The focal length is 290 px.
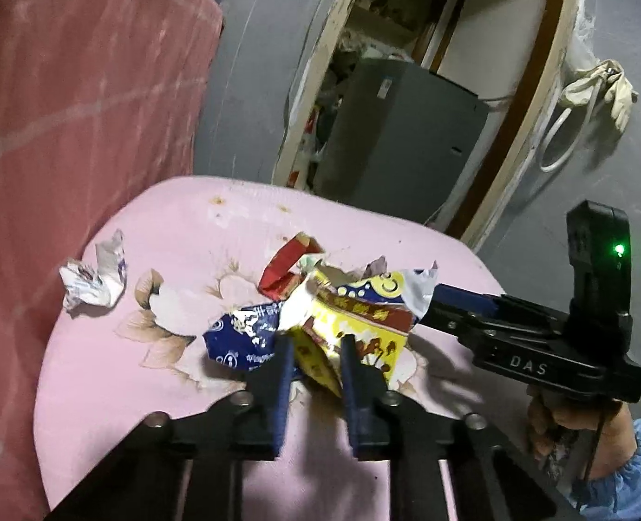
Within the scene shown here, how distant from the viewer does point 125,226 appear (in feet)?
0.624

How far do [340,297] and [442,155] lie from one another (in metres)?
1.204

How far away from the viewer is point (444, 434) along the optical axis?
0.209ft

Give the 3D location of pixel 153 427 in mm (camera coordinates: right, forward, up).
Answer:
(-46, 58, -45)

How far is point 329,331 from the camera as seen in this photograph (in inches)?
5.24

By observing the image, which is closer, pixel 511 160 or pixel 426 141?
pixel 511 160

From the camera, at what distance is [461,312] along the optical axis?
15.6 centimetres

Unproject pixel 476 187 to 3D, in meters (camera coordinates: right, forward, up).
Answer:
(0.581, 0.925, 0.275)

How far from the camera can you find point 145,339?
12.5 cm

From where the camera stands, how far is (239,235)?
0.228m

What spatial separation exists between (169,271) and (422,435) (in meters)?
0.168

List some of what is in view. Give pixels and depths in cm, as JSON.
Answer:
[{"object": "crumpled silver wrapper", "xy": [93, 278], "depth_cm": 12.7}, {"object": "red wrapper", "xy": [284, 269], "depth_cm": 18.1}, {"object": "blue wrapper", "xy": [237, 335], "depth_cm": 12.1}, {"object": "grey cabinet", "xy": [399, 139], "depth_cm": 102.7}, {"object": "yellow snack bag", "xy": [349, 325], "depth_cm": 13.5}, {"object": "pink table", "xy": [135, 413], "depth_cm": 9.3}]

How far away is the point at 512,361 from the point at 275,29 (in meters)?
0.671

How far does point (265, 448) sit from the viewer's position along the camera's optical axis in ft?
0.202

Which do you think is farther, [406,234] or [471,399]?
[406,234]

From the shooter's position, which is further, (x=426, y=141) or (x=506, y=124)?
(x=426, y=141)

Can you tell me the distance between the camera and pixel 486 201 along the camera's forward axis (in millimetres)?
879

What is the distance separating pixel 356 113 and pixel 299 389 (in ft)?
4.290
